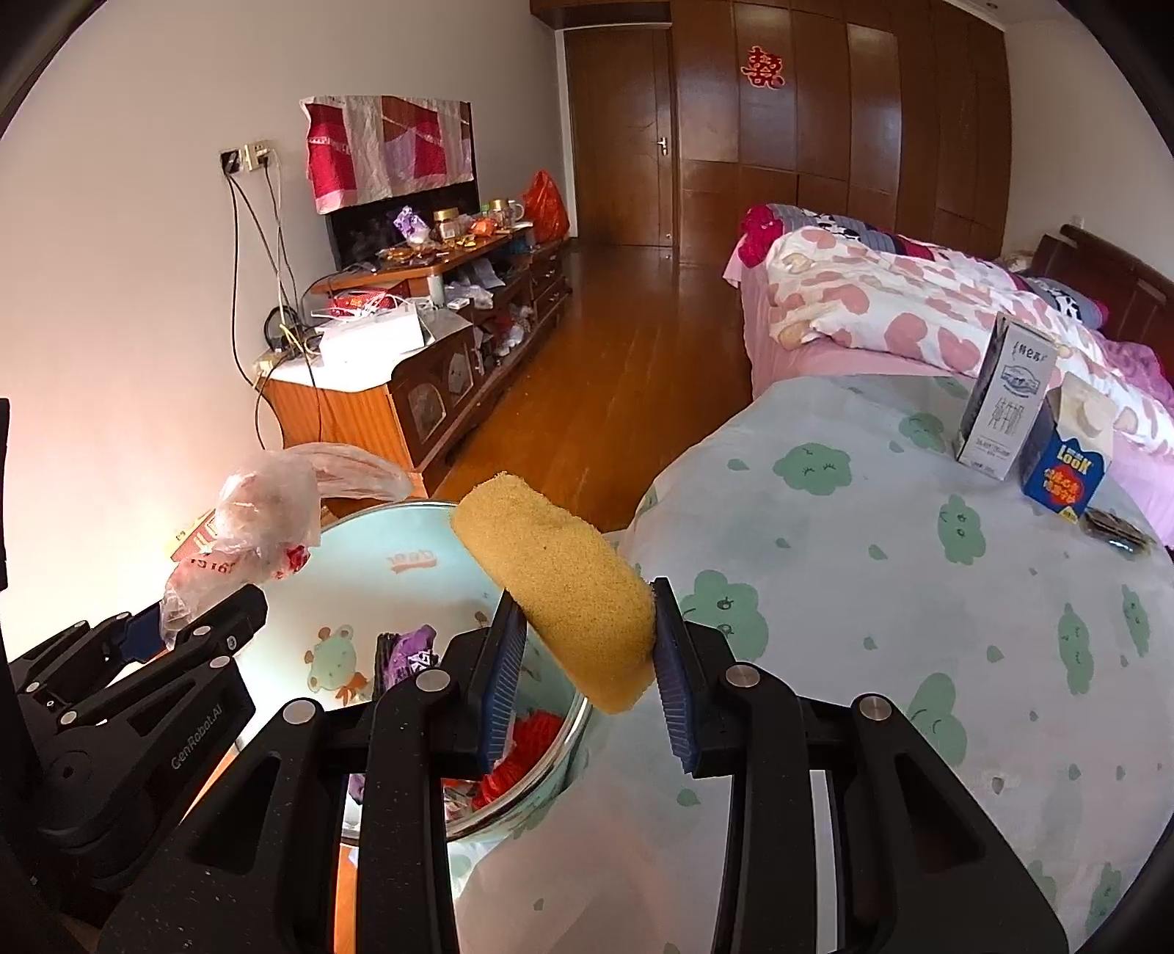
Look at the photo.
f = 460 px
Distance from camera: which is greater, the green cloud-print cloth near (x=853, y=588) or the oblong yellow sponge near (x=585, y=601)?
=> the green cloud-print cloth
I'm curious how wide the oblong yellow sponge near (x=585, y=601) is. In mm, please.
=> 27mm
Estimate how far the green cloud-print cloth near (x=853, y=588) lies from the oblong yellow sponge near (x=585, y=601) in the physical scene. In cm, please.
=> 17.8cm
